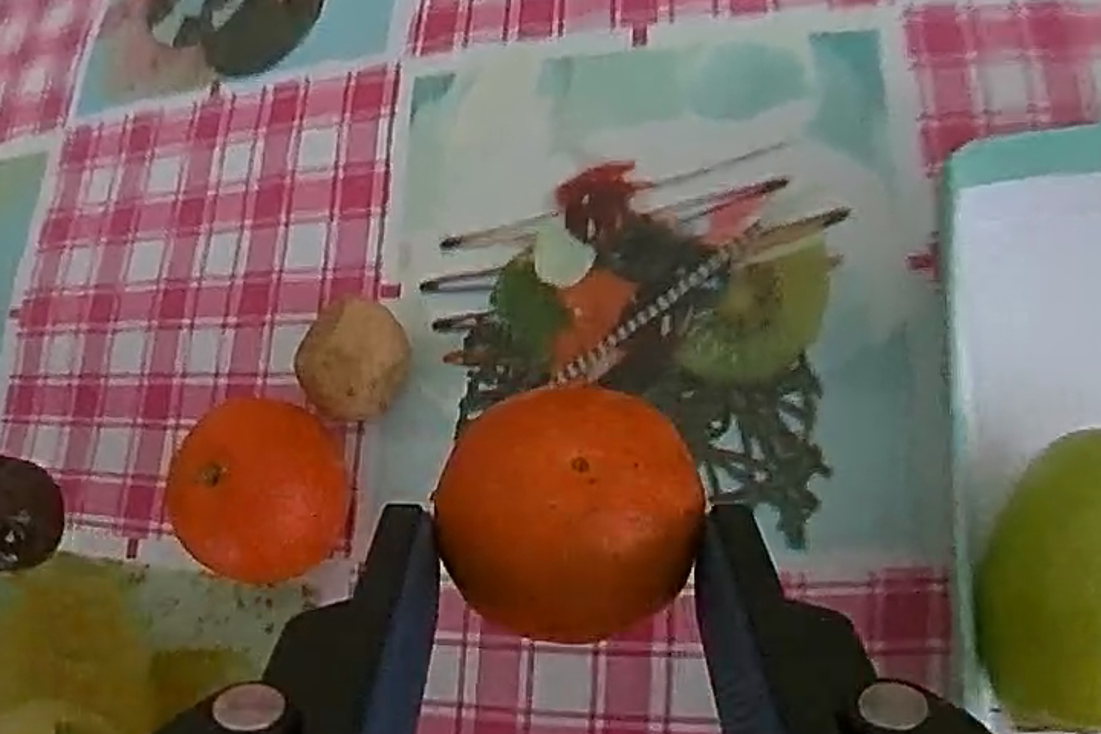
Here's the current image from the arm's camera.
If the camera image is displayed rotated a half-turn, which side, left or right, would the small brown fruit @ [352, 361] be on relative to the green fruit @ [1091, 580]?
=> right
Panning a tight window horizontally from the green fruit @ [1091, 580] toward the small brown fruit @ [352, 361]: is that a pan to the right or left?
=> left
If a lamp at the camera lit two equally pale objects, which would get less light, the small brown fruit @ [352, 361] or the green fruit @ [1091, 580]?
=> the small brown fruit
Suppose the image is rotated 180 degrees. Which of the green fruit @ [1091, 580] or the small brown fruit @ [352, 361] would end up nearer the top edge?
=> the green fruit
